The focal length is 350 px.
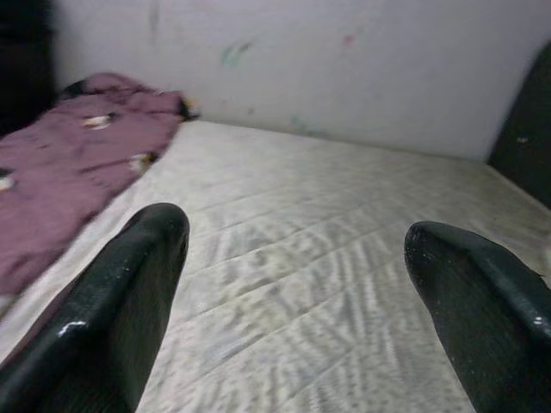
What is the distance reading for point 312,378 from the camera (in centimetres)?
48.5

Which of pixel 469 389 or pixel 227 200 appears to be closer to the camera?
pixel 469 389

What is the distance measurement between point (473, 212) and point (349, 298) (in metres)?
0.625

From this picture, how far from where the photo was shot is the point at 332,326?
573 millimetres

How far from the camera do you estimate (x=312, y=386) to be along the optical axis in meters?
0.473

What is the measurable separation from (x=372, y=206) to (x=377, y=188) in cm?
13.3

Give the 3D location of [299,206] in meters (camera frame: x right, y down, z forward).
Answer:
(0.059, 0.002, 0.903)

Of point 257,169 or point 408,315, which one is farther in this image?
point 257,169

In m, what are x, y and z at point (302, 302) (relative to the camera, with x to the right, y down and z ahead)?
(0.046, 0.169, 0.610)

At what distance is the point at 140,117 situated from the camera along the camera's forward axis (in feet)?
3.953

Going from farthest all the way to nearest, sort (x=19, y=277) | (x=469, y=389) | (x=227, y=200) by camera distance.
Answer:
1. (x=227, y=200)
2. (x=19, y=277)
3. (x=469, y=389)

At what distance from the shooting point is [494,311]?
0.209 ft

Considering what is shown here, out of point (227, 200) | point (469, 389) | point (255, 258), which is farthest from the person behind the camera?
point (227, 200)

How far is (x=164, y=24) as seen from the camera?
1263 millimetres

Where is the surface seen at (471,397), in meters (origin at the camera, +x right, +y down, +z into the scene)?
(0.041, 0.041, 0.073)

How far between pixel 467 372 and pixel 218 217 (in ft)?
2.468

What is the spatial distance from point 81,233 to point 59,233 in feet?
0.146

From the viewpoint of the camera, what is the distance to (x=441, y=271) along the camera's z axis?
3.26 inches

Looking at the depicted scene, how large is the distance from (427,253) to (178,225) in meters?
0.066

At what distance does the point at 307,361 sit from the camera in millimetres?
507

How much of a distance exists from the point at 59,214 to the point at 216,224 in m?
0.310

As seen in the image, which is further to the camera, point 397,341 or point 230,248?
point 230,248

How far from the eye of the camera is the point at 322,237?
2.616 feet
